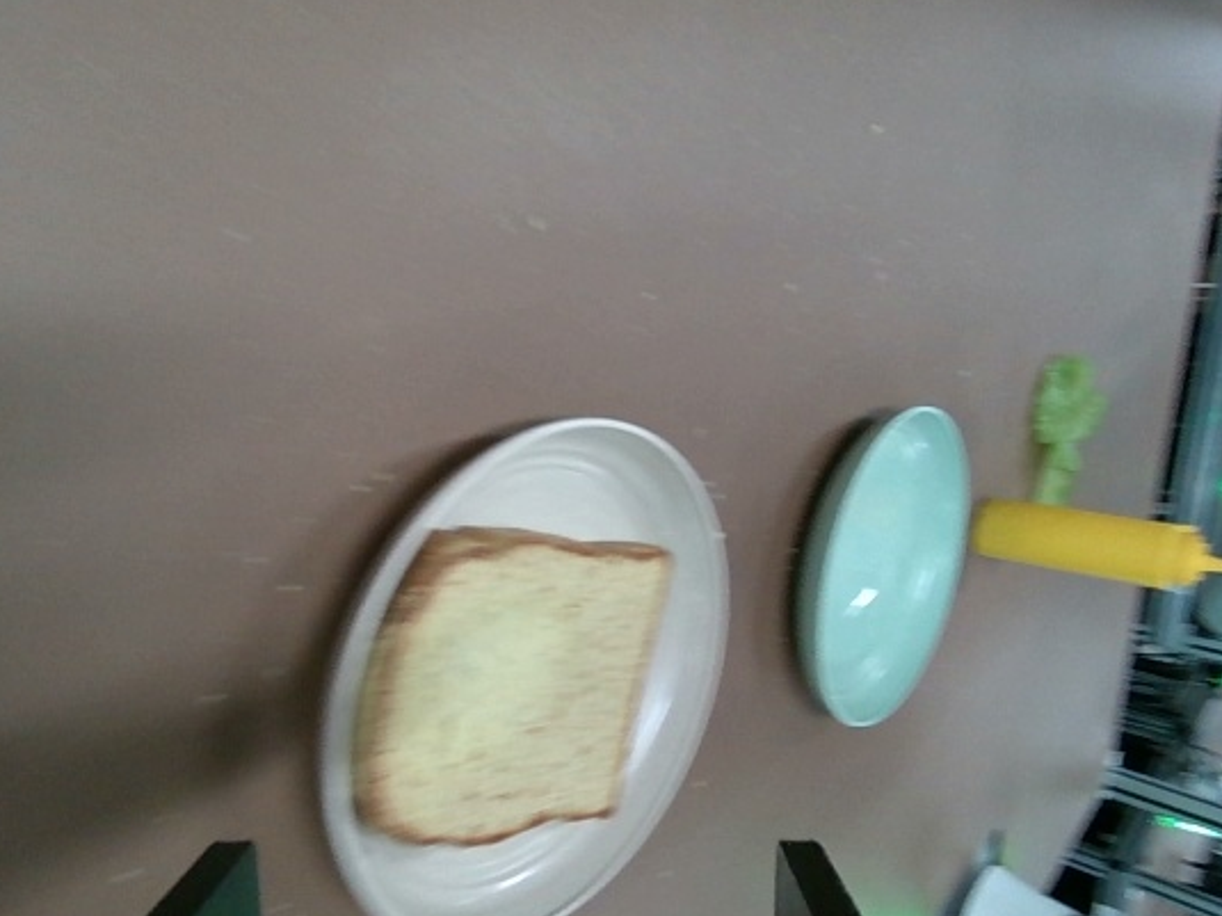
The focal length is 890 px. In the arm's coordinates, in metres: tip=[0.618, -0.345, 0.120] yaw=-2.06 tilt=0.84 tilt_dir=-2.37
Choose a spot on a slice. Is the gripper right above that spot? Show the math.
Slice: pixel (515, 688)
Going straight down, the gripper lands at: (207, 658)
Gap right in the image ≈ 0.093 m
Gap up in the image ≈ -0.039 m
Image right, in the arm's axes = (cos(yaw), sin(yaw)) = (cos(-2.06), sin(-2.06)) = (-0.470, -0.883)
Image up, in the arm's axes = (-sin(yaw), cos(yaw)) = (0.883, -0.470)
Move = gap right × image right + gap up × image up = 0.093 × (-0.470, -0.883) + (-0.039) × (0.883, -0.470) = (-0.078, -0.064) m
New position = tip + move = (0.618, -0.345) + (-0.078, -0.064) = (0.540, -0.409) m
Distance to move = √((-0.078)² + (-0.064)²) = 0.101 m
Lined up (within 0.02 m)? 0.101 ≥ 0.02, so no
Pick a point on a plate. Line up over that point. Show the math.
Plate: pixel (684, 725)
Going straight down, the gripper lands at: (207, 658)
Gap right in the image ≈ 0.195 m
Gap up in the image ≈ -0.100 m
Image right, in the arm's axes = (cos(yaw), sin(yaw)) = (cos(-2.06), sin(-2.06)) = (-0.470, -0.883)
Image up, in the arm's axes = (-sin(yaw), cos(yaw)) = (0.883, -0.470)
Move = gap right × image right + gap up × image up = 0.195 × (-0.470, -0.883) + (-0.100) × (0.883, -0.470) = (-0.180, -0.125) m
New position = tip + move = (0.618, -0.345) + (-0.180, -0.125) = (0.438, -0.470) m
Distance to move = √((-0.180)² + (-0.125)²) = 0.219 m
Lined up to begin with (within 0.02 m)? 0.219 ≥ 0.02, so no
